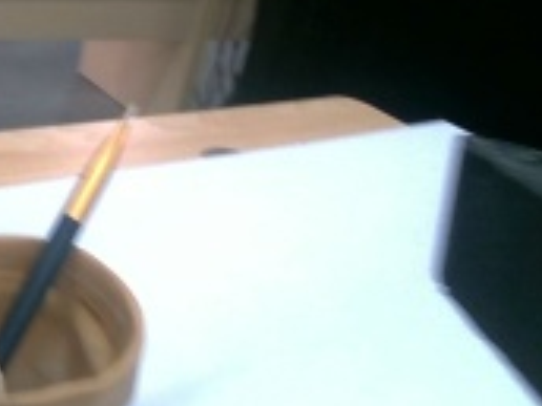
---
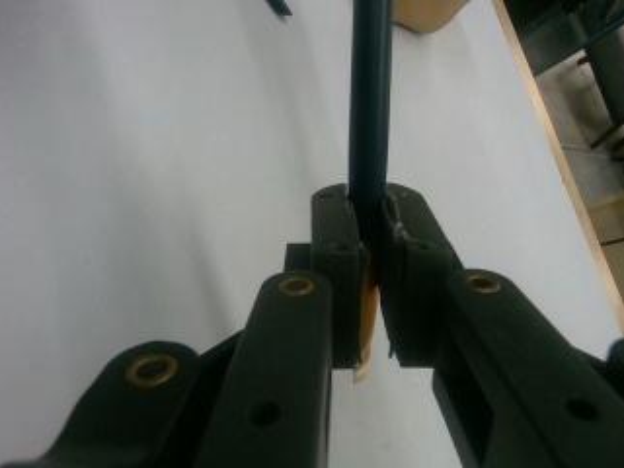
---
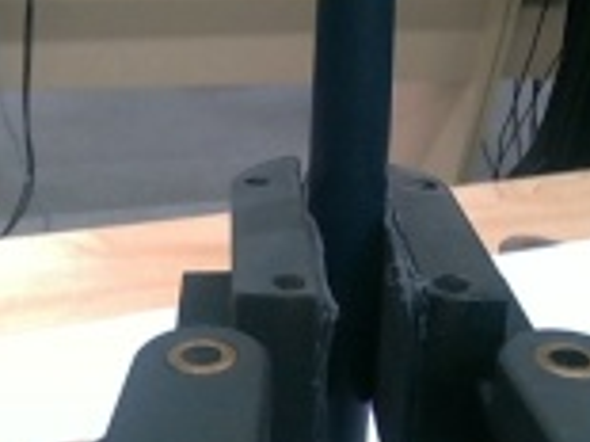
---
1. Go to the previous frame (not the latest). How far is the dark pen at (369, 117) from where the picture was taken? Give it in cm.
9.4 centimetres
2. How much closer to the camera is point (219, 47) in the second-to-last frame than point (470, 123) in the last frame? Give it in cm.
172.4 centimetres
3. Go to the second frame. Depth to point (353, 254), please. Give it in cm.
8.0 centimetres
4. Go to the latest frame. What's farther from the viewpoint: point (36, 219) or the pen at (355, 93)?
point (36, 219)
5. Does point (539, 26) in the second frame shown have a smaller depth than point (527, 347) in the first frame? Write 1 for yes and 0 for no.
0
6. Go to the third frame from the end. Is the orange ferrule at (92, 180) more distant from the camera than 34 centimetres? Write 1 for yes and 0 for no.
0
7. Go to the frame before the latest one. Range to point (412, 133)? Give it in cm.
23.9 centimetres
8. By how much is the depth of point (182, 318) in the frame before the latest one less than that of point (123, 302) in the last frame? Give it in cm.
20.6 centimetres
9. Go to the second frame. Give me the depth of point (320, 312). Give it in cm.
6.7 centimetres
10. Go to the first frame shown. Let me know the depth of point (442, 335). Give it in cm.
36.7 centimetres
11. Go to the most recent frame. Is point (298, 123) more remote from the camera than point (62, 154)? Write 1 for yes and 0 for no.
1
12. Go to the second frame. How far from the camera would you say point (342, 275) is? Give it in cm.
8.0 centimetres
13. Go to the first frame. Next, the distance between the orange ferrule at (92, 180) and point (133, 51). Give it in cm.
200.9 centimetres
